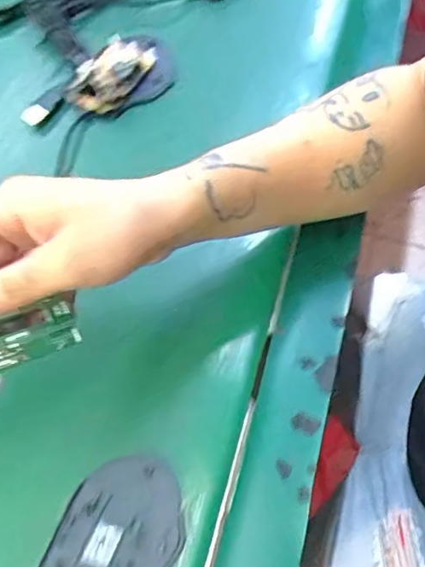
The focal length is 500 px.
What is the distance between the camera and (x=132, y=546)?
0.976ft

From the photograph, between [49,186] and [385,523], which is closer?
[49,186]

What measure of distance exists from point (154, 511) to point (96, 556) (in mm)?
41

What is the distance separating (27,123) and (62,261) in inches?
10.05

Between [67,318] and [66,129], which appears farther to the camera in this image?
[66,129]

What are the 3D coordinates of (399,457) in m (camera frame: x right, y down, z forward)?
(0.187, 0.176, 0.449)

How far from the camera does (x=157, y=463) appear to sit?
0.328 meters

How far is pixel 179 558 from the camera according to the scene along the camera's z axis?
298 millimetres

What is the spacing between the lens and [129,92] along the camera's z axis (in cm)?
50.9

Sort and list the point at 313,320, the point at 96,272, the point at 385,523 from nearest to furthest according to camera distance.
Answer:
1. the point at 96,272
2. the point at 313,320
3. the point at 385,523

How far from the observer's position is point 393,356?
511 mm

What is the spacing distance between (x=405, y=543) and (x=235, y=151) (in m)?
0.368

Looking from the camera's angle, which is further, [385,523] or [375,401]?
[375,401]

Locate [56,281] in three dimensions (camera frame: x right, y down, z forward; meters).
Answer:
(-0.077, 0.004, 0.288)

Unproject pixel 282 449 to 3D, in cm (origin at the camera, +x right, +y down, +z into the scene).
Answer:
(4.7, 11.3, 31.4)

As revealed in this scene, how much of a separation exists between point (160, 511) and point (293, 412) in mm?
107

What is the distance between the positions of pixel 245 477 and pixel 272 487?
0.74 inches

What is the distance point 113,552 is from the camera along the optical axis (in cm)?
29.7

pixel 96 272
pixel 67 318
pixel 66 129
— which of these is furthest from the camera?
pixel 66 129

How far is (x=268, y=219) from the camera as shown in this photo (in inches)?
13.57

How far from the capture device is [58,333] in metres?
0.321

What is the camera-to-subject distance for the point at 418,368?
488 millimetres

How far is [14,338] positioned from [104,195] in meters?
0.096
